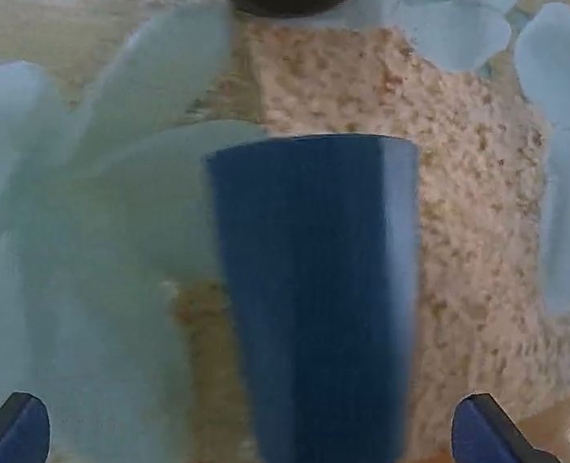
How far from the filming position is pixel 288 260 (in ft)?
0.487

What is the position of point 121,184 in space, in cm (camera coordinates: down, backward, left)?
(-2.1, -20.6, 7.0)

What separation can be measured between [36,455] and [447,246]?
193 mm

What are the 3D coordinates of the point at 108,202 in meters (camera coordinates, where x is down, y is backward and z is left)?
(-0.013, -0.204, 0.075)

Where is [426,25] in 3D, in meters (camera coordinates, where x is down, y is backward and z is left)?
(-0.109, -0.241, -0.075)

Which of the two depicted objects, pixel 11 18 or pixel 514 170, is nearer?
pixel 11 18

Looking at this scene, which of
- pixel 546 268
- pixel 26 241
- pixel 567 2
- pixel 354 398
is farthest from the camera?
pixel 567 2

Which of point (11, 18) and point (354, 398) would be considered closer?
point (354, 398)

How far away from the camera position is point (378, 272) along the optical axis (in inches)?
6.01

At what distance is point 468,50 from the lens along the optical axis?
9.58 inches

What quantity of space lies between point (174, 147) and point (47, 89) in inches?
2.67

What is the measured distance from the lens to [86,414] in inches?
7.53

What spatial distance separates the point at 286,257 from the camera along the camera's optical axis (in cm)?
14.8

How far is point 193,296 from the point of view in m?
0.205

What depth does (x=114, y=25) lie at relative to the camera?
0.700ft

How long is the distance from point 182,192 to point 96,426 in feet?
0.355

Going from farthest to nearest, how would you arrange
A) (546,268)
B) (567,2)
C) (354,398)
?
1. (567,2)
2. (546,268)
3. (354,398)

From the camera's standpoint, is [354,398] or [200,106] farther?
[200,106]

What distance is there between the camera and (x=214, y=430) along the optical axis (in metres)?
0.200

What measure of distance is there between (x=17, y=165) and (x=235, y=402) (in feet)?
0.469

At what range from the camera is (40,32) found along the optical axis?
0.679ft

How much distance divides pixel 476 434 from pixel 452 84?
18.9cm
